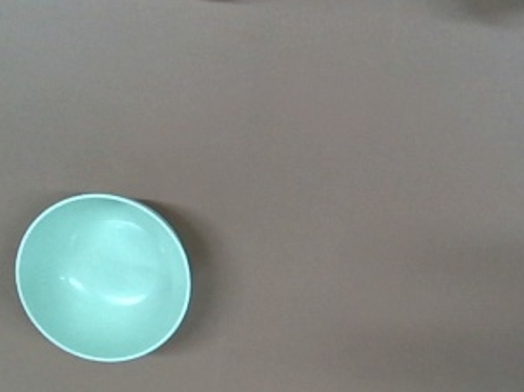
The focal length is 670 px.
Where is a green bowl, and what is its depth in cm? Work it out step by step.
Pixel: (101, 266)
Endpoints: (16, 278), (189, 278)
Size in the image = 189 - 16 = 173 px
Physical size: about 13.4 cm
Distance = focal length * physical size / size in the image = 670 * 13.4 / 173 = 51.9 cm
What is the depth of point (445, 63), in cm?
52.0
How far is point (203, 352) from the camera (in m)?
0.583
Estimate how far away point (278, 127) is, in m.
0.535
